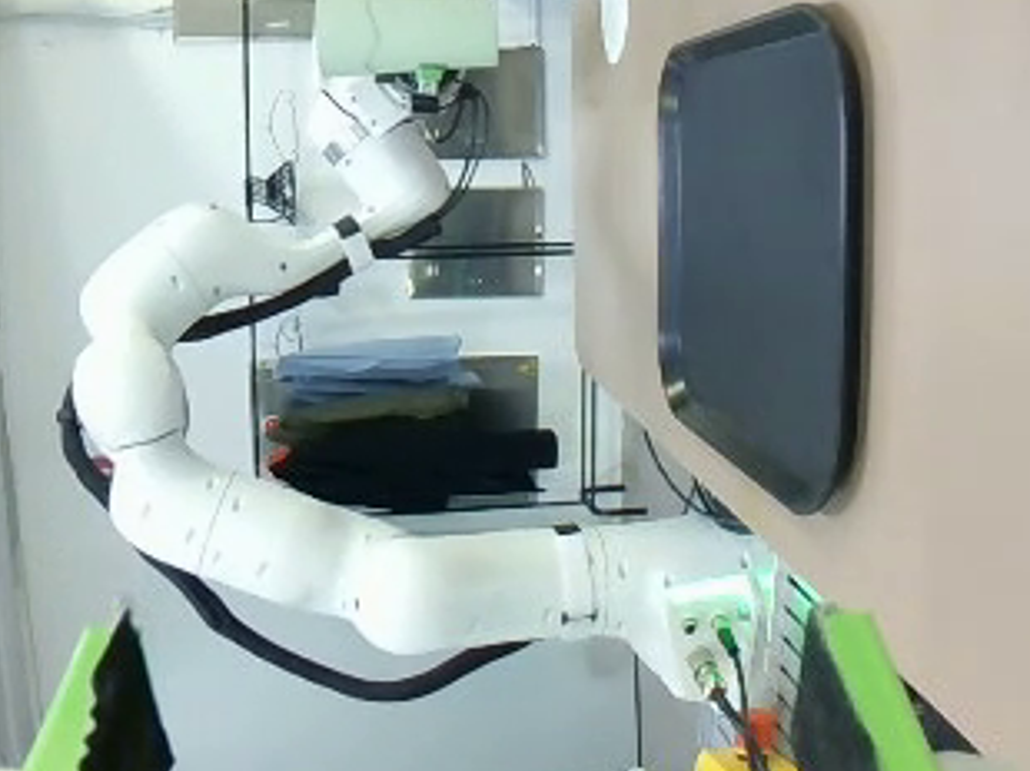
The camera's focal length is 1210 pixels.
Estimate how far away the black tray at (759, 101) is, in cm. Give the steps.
True span: about 26.2 cm
Opposite edges: (760, 21), (760, 483)
Span in pixels = 483 - 21 = 462 px
Depth = focal length * true span / span in pixels = 1210 * 26.2 / 462 = 68.6 cm
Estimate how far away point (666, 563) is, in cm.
110.3
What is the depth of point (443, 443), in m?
4.348
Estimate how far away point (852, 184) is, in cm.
54.6
